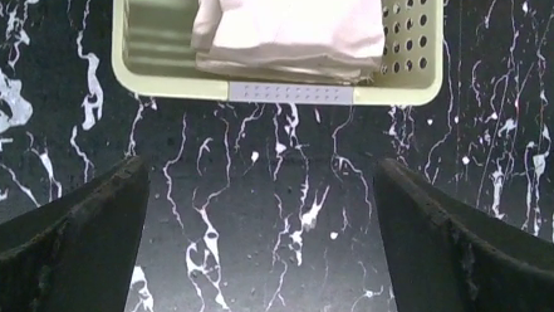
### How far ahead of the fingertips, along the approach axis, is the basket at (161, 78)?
10.5 cm

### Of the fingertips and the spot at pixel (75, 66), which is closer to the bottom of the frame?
The fingertips

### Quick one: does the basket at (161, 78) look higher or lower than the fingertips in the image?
Higher

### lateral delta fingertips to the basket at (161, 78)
Left: 5.6 cm

